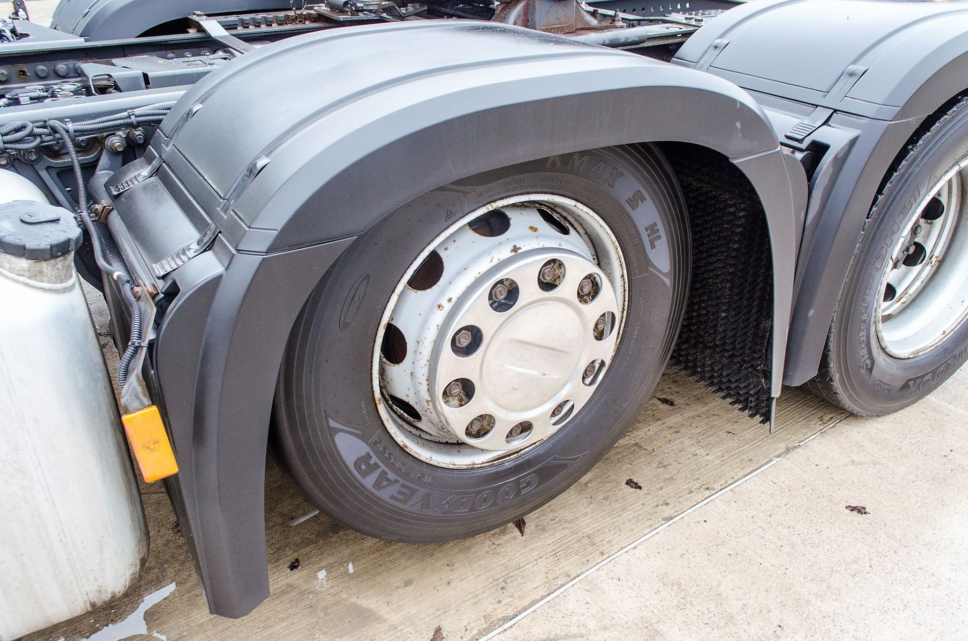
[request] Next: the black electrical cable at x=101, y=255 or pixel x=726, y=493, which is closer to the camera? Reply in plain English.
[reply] The black electrical cable at x=101, y=255 is closer.
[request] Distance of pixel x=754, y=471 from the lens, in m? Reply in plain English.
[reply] It's 2.64 meters away.
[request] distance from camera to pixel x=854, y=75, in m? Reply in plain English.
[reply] 2.34 meters, roughly.
